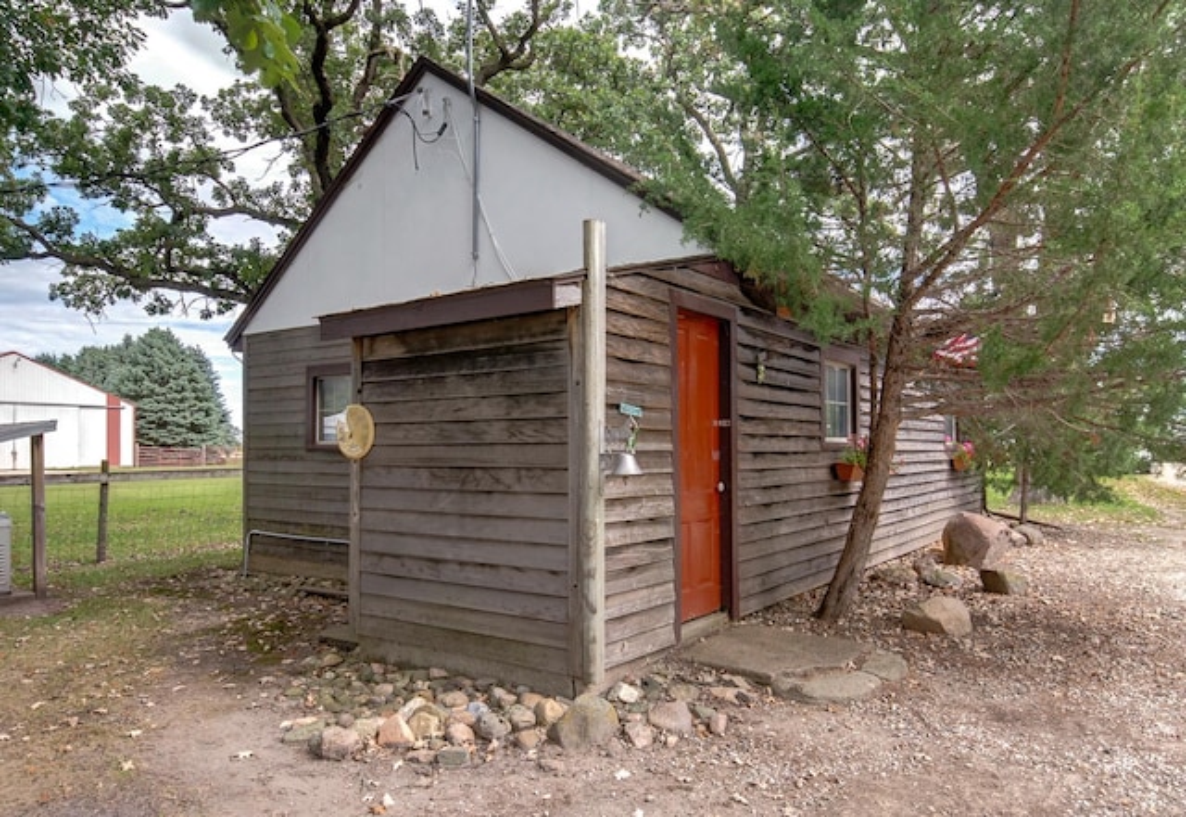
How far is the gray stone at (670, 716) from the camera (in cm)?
370.3
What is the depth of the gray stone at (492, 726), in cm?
360.2
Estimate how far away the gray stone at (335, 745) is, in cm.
340.0
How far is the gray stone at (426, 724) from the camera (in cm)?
359.0
